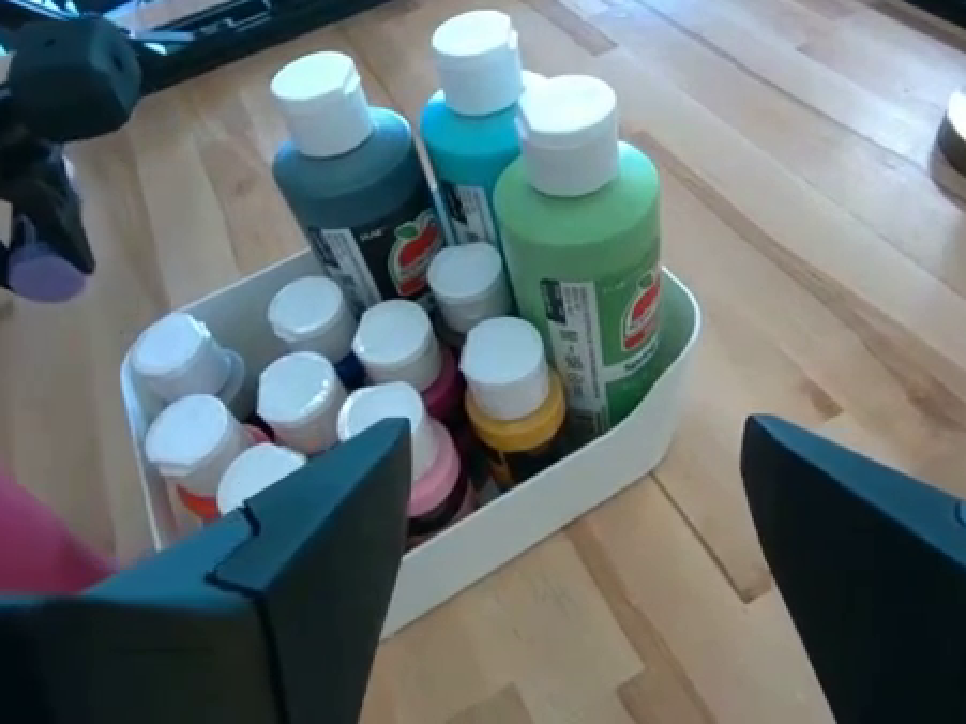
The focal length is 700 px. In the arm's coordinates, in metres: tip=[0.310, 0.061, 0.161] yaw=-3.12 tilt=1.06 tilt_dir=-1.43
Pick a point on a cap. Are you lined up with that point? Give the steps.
Cap: pixel (313, 88)
Spot straight below the gripper: (663, 703)
Offset right in the image ≈ -0.079 m
Offset up in the image ≈ 0.138 m
Image right, in the arm's axes = (cos(yaw), sin(yaw)) = (cos(-3.12), sin(-3.12)) = (-1.000, -0.022)
Image up, in the arm's axes = (-sin(yaw), cos(yaw)) = (0.022, -1.000)
Move = offset right · image right + offset up · image up = -0.079 · (-1.000, -0.022) + 0.138 · (0.022, -1.000) = (0.082, -0.136) m
Goal = tip + move = (0.310, 0.061) + (0.082, -0.136) = (0.392, -0.075) m
Length of the move = √(0.082² + (-0.136)²) = 0.159 m
Lined up (within 0.02 m)? 0.159 ≥ 0.02, so no
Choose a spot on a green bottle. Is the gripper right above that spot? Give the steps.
Green bottle: pixel (577, 195)
Spot straight below the gripper: (663, 703)
Offset right in the image ≈ -0.004 m
Offset up in the image ≈ 0.099 m
Image right, in the arm's axes = (cos(yaw), sin(yaw)) = (cos(-3.12), sin(-3.12)) = (-1.000, -0.022)
Image up, in the arm's axes = (-sin(yaw), cos(yaw)) = (0.022, -1.000)
Move = offset right · image right + offset up · image up = -0.004 · (-1.000, -0.022) + 0.099 · (0.022, -1.000) = (0.006, -0.099) m
Goal = tip + move = (0.310, 0.061) + (0.006, -0.099) = (0.316, -0.038) m
Length of the move = √(0.006² + (-0.099)²) = 0.099 m
Lined up (within 0.02 m)? 0.099 ≥ 0.02, so no
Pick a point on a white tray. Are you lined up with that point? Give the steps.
White tray: pixel (495, 534)
Spot straight below the gripper: (663, 703)
Offset right in the image ≈ -0.052 m
Offset up in the image ≈ 0.050 m
Image right, in the arm's axes = (cos(yaw), sin(yaw)) = (cos(-3.12), sin(-3.12)) = (-1.000, -0.022)
Image up, in the arm's axes = (-sin(yaw), cos(yaw)) = (0.022, -1.000)
Move = offset right · image right + offset up · image up = -0.052 · (-1.000, -0.022) + 0.050 · (0.022, -1.000) = (0.053, -0.049) m
Goal = tip + move = (0.310, 0.061) + (0.053, -0.049) = (0.363, 0.012) m
Length of the move = √(0.053² + (-0.049)²) = 0.072 m
Lined up (within 0.02 m)? 0.072 ≥ 0.02, so no
